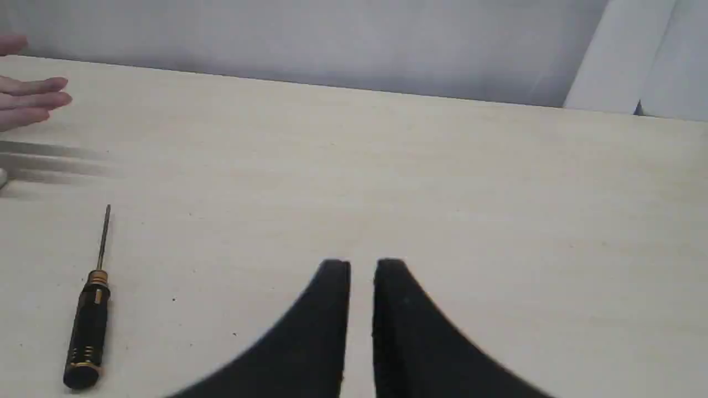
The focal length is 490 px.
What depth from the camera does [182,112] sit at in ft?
1.89

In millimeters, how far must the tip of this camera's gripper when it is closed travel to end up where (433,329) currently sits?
40

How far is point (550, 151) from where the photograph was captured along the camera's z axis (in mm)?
577

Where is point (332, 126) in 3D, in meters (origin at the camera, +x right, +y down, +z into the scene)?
(-0.026, -0.070, 0.581)

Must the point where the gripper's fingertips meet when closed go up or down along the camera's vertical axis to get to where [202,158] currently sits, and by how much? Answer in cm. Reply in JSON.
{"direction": "up", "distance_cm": 5.5}

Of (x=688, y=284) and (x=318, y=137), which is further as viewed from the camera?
(x=318, y=137)

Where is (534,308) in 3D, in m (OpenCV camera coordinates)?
(0.131, 0.088, 0.361)

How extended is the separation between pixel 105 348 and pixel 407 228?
243mm

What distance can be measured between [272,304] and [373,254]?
0.306ft

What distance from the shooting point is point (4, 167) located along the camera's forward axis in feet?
1.47

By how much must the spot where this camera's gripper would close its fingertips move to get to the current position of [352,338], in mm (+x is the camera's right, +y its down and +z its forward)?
(-4, 72, 201)

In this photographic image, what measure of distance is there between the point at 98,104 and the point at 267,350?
586mm

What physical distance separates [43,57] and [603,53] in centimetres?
75.0

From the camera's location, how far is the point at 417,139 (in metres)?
0.57

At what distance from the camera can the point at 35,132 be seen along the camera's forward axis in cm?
50.6

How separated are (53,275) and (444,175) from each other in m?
0.35

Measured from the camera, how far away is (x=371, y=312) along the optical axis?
1.124 ft

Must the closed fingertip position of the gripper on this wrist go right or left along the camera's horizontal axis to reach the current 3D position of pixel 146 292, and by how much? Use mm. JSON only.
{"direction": "left", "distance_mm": 144}

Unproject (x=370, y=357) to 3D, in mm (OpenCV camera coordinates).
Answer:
(10, 107, 310)

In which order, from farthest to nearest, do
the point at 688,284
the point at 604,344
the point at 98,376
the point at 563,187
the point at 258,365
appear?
the point at 563,187
the point at 688,284
the point at 604,344
the point at 98,376
the point at 258,365

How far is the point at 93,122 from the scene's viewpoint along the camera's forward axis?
536 mm

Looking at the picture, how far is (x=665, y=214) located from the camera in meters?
0.48

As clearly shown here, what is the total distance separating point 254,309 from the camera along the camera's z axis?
1.097ft

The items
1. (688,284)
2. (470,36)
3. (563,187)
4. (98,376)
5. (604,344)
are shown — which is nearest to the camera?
(98,376)

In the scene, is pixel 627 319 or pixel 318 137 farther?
pixel 318 137

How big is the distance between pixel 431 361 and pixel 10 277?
362mm
